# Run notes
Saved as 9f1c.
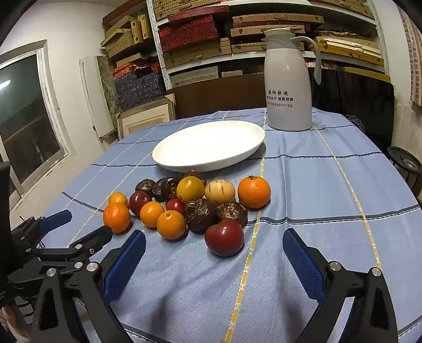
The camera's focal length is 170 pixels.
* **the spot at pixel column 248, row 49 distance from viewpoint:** 96.7 centimetres
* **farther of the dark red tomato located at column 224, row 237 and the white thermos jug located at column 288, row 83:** the white thermos jug
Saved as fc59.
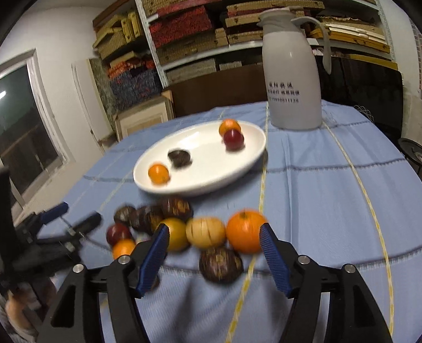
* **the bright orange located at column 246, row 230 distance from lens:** 14.5 centimetres
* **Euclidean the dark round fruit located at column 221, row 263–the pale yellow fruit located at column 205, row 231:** 3.4 centimetres
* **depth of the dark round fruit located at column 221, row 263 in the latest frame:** 13.6 centimetres
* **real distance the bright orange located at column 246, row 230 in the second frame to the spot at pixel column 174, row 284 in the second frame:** 9.5 centimetres
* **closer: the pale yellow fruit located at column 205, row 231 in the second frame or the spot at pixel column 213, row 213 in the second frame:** the pale yellow fruit located at column 205, row 231 in the second frame
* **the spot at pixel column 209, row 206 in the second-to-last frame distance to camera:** 19.5 centimetres
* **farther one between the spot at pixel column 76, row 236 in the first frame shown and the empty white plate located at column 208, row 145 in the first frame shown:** the empty white plate located at column 208, row 145 in the first frame shown
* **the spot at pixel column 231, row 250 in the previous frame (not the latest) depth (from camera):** 15.4 centimetres
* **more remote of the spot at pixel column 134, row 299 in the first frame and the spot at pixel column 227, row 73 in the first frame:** the spot at pixel column 227, row 73 in the first frame
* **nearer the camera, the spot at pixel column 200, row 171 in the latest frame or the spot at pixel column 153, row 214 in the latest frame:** the spot at pixel column 153, row 214 in the latest frame
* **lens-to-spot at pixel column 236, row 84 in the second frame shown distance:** 104.3 centimetres
